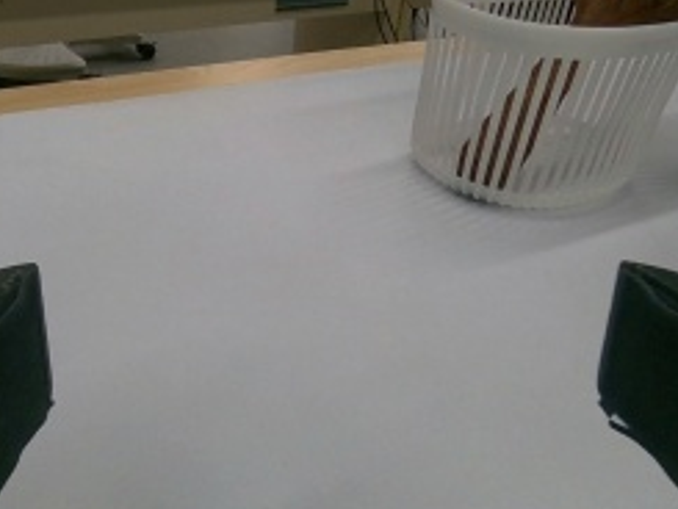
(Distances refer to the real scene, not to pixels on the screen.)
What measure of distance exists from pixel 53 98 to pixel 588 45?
35.2 centimetres

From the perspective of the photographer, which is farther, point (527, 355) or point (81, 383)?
point (527, 355)

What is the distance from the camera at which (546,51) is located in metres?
0.268

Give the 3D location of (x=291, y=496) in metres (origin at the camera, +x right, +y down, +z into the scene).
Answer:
(-0.014, 0.071, 0.177)

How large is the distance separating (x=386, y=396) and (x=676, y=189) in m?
0.237

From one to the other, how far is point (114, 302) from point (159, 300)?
18 mm

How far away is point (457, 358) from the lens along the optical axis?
232 millimetres

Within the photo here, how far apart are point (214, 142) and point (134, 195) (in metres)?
0.070

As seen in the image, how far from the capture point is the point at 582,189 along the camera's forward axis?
1.037ft

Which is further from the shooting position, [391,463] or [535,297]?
[535,297]

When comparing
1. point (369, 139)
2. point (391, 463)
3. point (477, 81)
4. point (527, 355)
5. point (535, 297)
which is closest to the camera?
point (391, 463)

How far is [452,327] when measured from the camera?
0.244 m

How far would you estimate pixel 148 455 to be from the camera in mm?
180

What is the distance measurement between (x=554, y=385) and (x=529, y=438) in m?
0.029

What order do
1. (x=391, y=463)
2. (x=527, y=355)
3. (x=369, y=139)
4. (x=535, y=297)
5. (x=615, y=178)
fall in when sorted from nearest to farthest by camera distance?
(x=391, y=463)
(x=527, y=355)
(x=535, y=297)
(x=615, y=178)
(x=369, y=139)

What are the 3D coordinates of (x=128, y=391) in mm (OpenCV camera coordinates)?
(-72, 47, 198)

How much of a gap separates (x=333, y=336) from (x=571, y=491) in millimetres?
92

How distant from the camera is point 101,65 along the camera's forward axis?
75.93 inches

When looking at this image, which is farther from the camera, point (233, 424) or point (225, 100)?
point (225, 100)

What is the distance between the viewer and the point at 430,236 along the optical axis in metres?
0.294

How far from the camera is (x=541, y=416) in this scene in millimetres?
214

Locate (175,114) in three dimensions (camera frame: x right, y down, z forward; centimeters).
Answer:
(-10.5, -9.0, 37.5)

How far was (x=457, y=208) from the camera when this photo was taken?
31.7 cm
